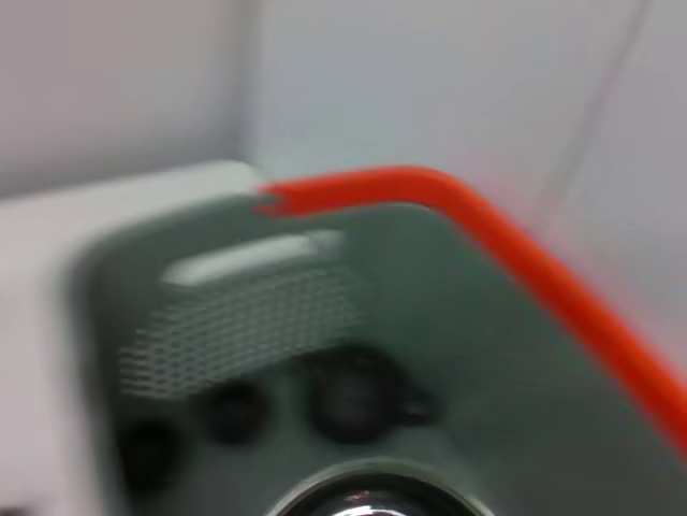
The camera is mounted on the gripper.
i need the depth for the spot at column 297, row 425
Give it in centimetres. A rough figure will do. 49 centimetres
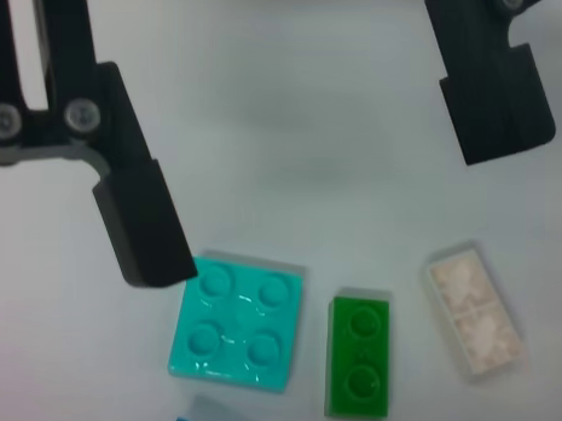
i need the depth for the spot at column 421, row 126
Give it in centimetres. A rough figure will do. 23 centimetres
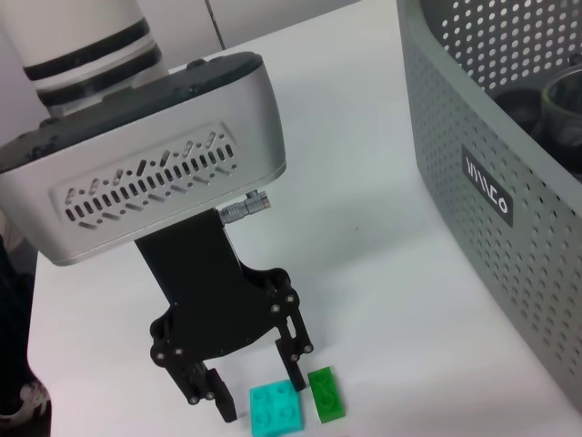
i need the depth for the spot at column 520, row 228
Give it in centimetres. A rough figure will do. 28 centimetres
